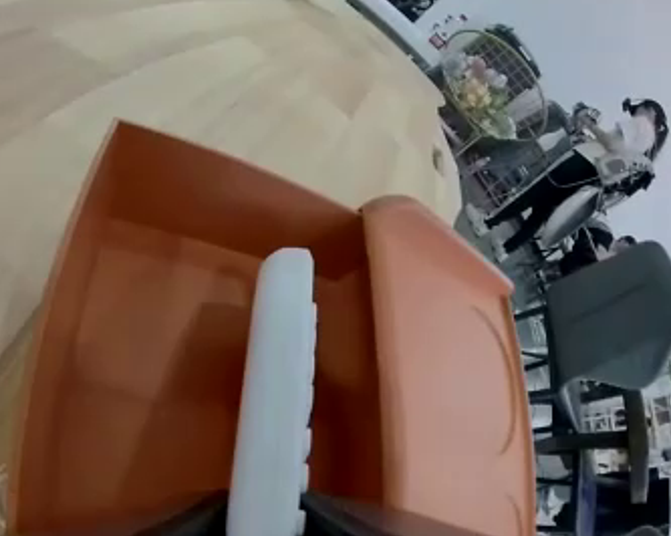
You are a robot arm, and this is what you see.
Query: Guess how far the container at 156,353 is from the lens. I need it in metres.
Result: ~0.109 m
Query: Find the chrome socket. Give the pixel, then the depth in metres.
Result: No chrome socket in view
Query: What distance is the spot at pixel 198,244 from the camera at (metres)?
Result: ~0.143 m
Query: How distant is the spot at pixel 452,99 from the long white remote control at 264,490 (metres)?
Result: ~1.523 m
